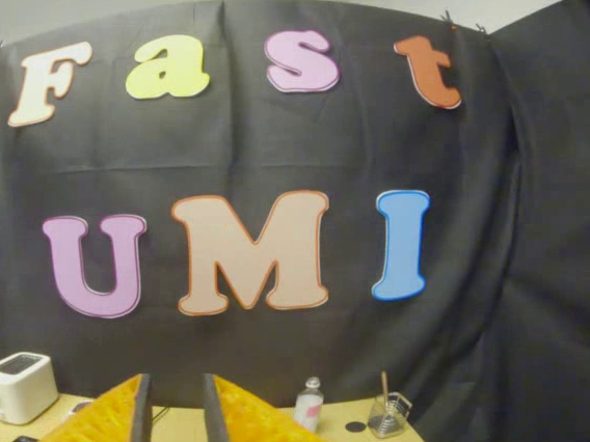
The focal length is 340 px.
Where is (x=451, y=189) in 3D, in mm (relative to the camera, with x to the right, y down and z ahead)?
(460, -104, 883)

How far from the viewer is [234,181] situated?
0.795m

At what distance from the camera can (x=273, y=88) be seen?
828 mm

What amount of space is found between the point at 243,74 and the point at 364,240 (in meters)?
0.578

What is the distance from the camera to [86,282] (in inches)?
28.30

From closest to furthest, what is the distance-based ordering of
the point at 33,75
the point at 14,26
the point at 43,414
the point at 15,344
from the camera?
the point at 43,414 → the point at 15,344 → the point at 33,75 → the point at 14,26

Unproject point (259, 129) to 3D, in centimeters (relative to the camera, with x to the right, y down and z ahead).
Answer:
(-7.9, -26.2, 81.4)

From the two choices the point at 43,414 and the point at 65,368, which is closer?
the point at 43,414

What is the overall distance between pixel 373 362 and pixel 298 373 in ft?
0.701

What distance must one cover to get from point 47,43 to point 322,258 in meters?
1.194

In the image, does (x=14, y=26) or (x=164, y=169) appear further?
(x=14, y=26)

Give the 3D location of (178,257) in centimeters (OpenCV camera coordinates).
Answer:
(-28.0, 10.2, 76.5)

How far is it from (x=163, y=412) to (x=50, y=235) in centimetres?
64.1

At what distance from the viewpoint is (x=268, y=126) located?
81.7 cm

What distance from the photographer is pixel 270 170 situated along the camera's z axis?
0.810 m

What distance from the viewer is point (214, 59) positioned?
810 mm

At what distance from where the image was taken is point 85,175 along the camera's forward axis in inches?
29.00

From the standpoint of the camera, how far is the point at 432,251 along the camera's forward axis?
0.869 meters

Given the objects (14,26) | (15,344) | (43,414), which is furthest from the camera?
(14,26)

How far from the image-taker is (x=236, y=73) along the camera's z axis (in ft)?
2.683

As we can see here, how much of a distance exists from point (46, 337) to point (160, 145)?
701 mm

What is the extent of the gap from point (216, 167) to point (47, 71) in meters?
0.704

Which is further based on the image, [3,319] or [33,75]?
[33,75]
